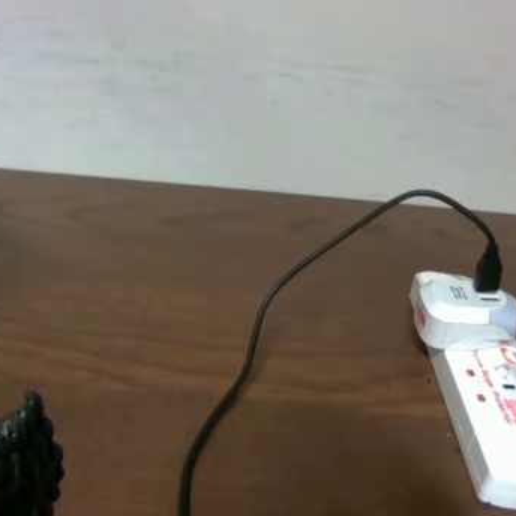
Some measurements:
Q: How far from the camera would you say the white adapter located at (465, 321) is? Say it as you would aloud.
A: three hundred twenty-four millimetres
Q: Please report the left/right offset of the white adapter located at (465, 321) from the gripper. Say it as you would aloud.
A: right by one hundred eighteen millimetres
